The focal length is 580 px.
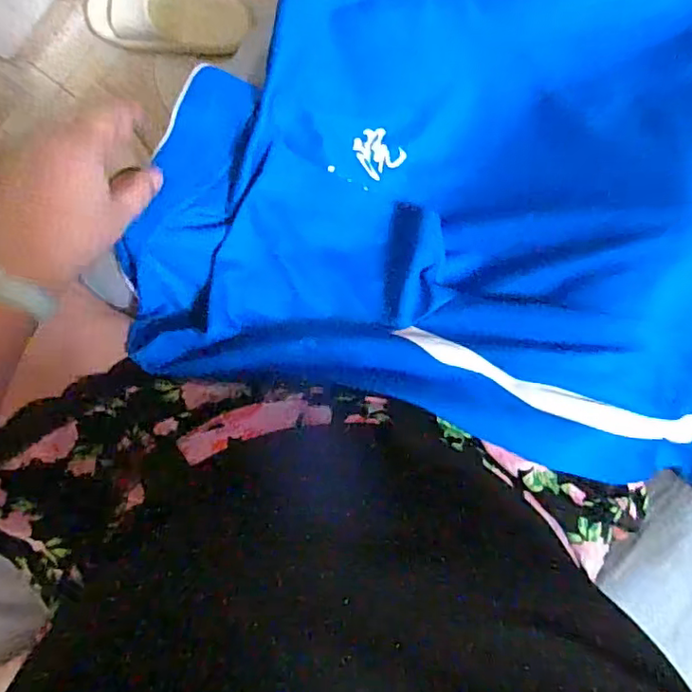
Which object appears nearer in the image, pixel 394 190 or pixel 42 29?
pixel 394 190

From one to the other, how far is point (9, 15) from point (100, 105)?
18.9 cm

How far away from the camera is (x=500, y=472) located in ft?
1.364

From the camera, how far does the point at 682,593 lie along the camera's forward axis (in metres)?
0.587

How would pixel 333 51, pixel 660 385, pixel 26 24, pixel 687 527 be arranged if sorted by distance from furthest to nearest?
pixel 26 24, pixel 687 527, pixel 333 51, pixel 660 385

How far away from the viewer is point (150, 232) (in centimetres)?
50.0

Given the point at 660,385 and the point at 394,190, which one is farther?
the point at 394,190

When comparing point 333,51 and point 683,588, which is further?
point 683,588

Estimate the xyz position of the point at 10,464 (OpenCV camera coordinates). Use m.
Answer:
(-0.240, 0.083, 0.446)

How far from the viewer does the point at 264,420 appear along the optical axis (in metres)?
0.425

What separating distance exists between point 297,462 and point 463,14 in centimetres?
39.0

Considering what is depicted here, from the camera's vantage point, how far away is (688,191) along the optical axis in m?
0.394

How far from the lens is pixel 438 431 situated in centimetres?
42.0

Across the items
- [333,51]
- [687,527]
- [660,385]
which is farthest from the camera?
[687,527]

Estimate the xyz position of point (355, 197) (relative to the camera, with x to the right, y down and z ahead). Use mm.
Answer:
(11, -134, 504)

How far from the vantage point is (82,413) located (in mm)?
461

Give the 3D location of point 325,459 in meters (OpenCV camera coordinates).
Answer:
(-0.012, 0.077, 0.411)

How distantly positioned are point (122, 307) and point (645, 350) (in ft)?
1.538

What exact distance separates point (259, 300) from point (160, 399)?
112 mm

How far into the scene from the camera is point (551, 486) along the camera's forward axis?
41.6cm

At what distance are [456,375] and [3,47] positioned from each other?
0.867 m

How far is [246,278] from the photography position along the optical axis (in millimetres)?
495

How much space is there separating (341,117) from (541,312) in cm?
24.1
